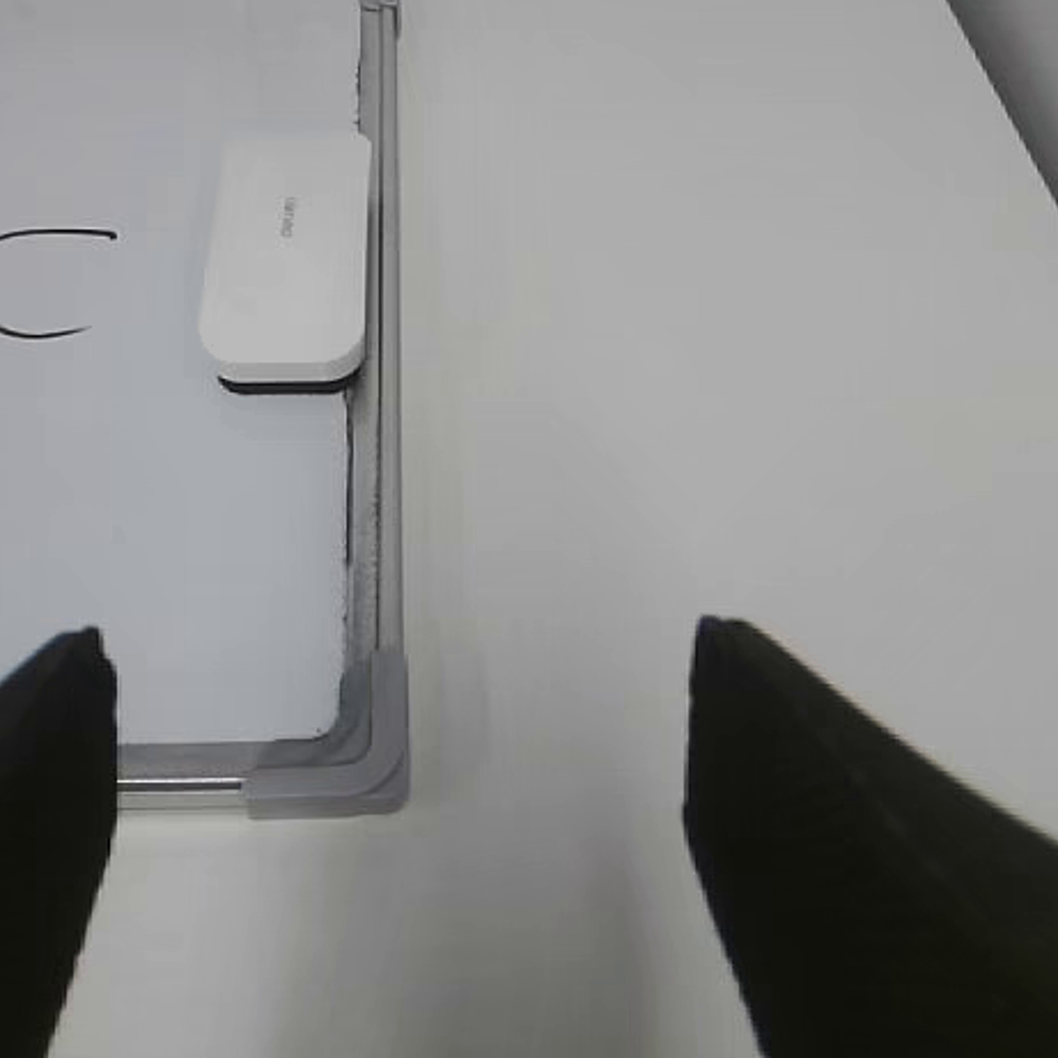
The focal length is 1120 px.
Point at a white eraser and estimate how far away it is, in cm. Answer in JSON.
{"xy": [283, 313], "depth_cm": 41.5}
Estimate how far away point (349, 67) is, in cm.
54.2
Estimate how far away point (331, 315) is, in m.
0.414
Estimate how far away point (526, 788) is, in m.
0.340
